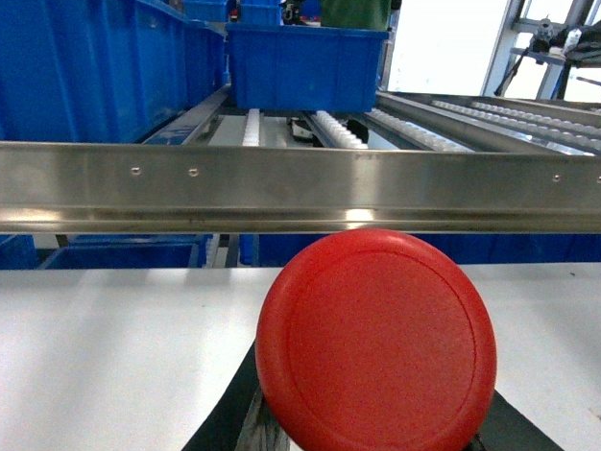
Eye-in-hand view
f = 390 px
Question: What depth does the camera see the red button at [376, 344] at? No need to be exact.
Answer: Close to 6 centimetres.

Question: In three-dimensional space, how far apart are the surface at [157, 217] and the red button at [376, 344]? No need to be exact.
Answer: approx 39 centimetres

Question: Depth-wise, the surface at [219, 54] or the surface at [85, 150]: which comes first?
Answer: It's the surface at [85, 150].

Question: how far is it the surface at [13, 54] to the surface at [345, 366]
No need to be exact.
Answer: About 42 centimetres apart.

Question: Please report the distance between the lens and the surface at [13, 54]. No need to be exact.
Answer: Roughly 35 centimetres.

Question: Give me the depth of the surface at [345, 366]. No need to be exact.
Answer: Somewhere near 6 centimetres.

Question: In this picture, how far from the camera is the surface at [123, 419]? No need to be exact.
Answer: 33 centimetres, roughly.

